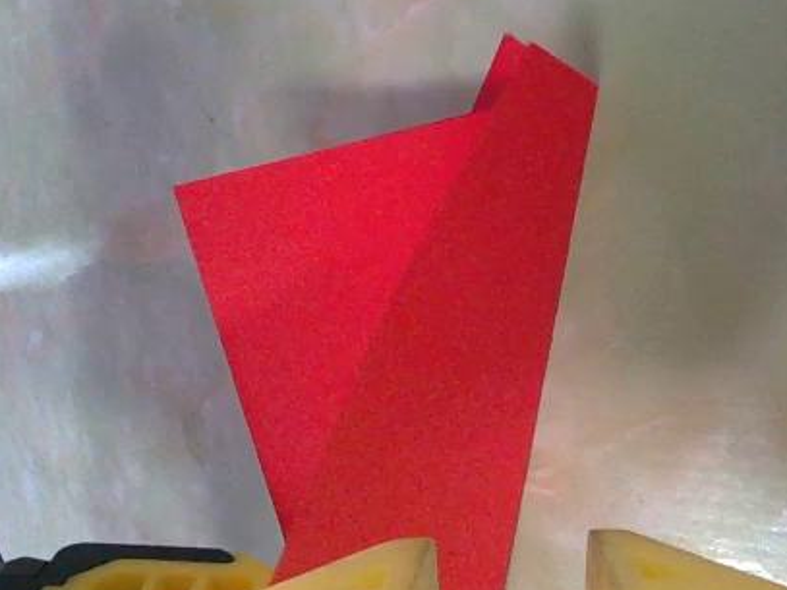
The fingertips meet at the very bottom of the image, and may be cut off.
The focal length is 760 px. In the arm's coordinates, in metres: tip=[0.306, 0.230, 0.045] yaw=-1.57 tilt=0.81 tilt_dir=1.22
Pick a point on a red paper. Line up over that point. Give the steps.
Red paper: at (381, 273)
Spot straight below the gripper: (656, 481)
Error right in the picture ≈ -0.050 m
Error up in the picture ≈ 0.028 m
Picture right, in the arm's axes = (cos(yaw), sin(yaw)) = (cos(-1.57), sin(-1.57)) = (0.001, -1.000)
Picture up, in the arm's axes = (-sin(yaw), cos(yaw)) = (1.000, 0.001)
Move = error right × picture right + error up × picture up = -0.050 × (0.001, -1.000) + 0.028 × (1.000, 0.001) = (0.028, 0.050) m
Goal = tip + move = (0.306, 0.230) + (0.028, 0.050) = (0.334, 0.280) m
Length of the move = √(0.028² + 0.050²) = 0.057 m
Lined up before the move (within 0.02 m)? 0.057 ≥ 0.02, so no
